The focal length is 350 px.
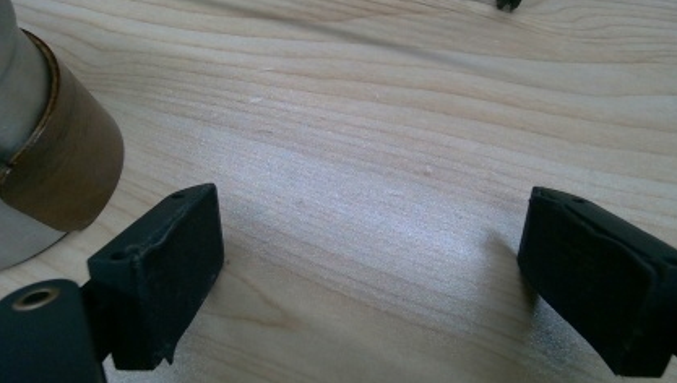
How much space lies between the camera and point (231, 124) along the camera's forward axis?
0.12 m

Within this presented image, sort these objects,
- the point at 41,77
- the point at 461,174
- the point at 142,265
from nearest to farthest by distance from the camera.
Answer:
1. the point at 142,265
2. the point at 41,77
3. the point at 461,174

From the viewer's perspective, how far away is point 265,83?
0.424 ft

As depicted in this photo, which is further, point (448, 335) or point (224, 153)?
point (224, 153)

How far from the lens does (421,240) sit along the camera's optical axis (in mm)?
103

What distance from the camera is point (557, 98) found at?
0.414 feet

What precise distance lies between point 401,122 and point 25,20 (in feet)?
0.52

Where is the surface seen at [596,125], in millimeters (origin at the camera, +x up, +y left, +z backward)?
(23, -89, -121)

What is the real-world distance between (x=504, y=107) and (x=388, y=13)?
0.06m

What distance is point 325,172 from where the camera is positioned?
113 millimetres

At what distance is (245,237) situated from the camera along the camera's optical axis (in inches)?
4.06

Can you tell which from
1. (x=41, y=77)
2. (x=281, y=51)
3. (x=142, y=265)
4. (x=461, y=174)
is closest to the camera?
(x=142, y=265)

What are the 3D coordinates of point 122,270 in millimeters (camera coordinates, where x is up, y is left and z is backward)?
(-13, 35, -56)

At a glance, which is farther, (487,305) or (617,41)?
(617,41)

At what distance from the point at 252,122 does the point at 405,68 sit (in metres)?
0.06

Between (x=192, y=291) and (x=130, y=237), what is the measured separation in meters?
0.02

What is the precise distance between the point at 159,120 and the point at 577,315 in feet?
0.43

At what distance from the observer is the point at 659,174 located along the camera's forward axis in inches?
4.42

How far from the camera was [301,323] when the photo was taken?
3.64 inches

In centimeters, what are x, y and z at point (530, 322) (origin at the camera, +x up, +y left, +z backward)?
(-3.5, -5.1, -9.3)

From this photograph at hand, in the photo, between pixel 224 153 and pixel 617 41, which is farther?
pixel 617 41

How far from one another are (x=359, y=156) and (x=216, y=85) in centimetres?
6.0

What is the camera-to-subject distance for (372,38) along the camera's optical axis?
14.0 cm
